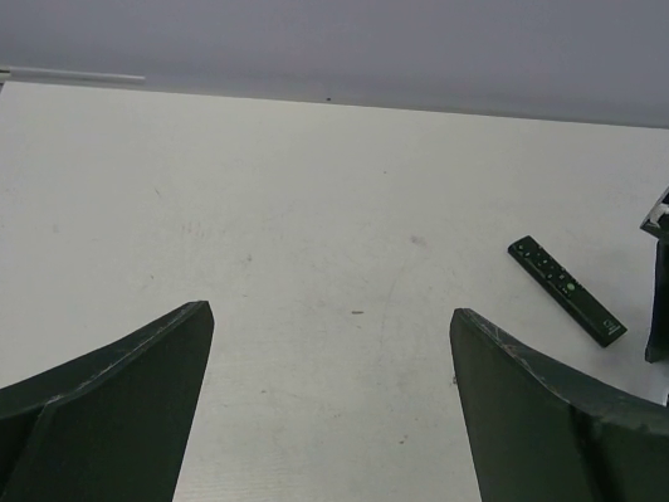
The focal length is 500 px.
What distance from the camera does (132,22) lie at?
0.626 metres

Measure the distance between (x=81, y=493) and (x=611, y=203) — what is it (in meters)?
0.745

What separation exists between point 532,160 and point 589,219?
12.1 centimetres

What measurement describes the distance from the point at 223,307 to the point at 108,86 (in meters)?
0.397

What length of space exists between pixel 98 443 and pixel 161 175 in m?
0.516

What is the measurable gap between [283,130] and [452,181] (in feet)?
0.757

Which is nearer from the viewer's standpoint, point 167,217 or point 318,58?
point 167,217

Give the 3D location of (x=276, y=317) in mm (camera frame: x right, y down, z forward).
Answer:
(-55, 63, 471)

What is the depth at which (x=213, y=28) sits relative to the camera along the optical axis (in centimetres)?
64.6

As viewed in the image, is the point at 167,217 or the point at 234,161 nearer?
the point at 167,217

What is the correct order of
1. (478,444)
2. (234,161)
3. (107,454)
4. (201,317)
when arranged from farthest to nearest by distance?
(234,161)
(201,317)
(478,444)
(107,454)

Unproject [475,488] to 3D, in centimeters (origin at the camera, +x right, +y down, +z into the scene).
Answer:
(11.7, 19.6, 39.9)

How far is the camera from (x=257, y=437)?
0.397 metres

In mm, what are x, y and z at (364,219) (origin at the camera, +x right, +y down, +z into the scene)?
(35, -36, 574)

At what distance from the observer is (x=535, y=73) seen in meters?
0.766

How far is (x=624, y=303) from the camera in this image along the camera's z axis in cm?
56.0

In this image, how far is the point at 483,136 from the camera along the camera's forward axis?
2.377ft

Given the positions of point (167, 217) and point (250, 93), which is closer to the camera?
point (167, 217)

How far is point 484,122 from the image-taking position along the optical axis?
0.750 metres

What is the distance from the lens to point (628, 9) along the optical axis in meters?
0.697

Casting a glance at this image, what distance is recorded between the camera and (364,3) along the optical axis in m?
0.644

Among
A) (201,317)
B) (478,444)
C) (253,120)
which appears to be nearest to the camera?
(478,444)

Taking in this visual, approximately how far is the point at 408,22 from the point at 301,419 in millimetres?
537
